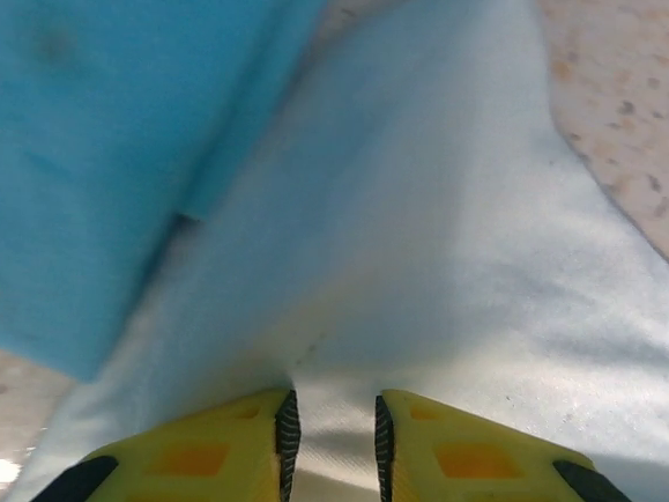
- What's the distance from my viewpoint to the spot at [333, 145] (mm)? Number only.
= 82
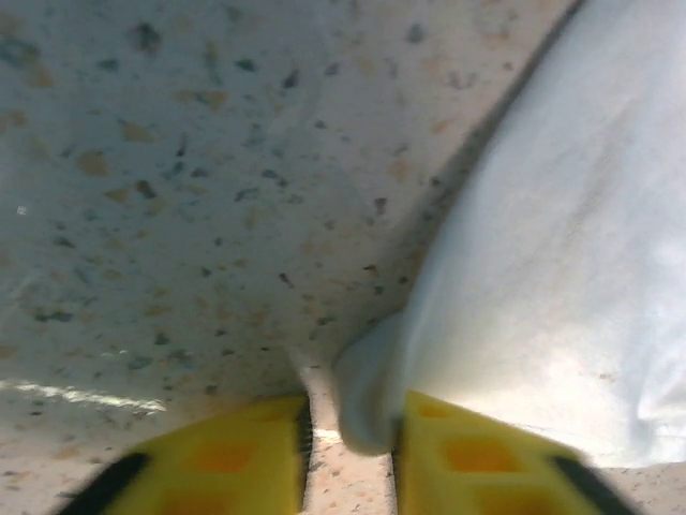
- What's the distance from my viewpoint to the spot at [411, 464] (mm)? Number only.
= 60
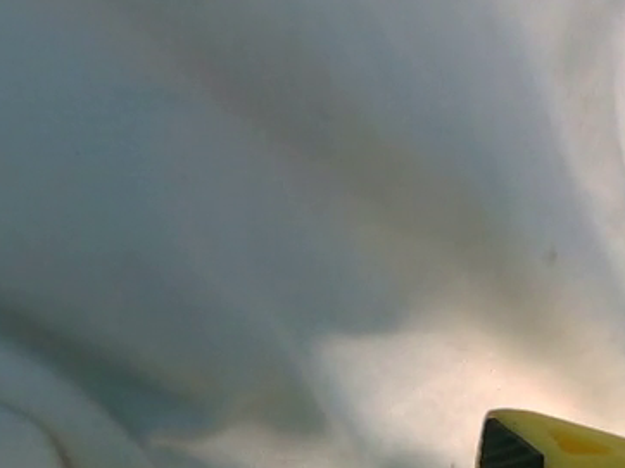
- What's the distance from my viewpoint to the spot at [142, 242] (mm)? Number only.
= 94
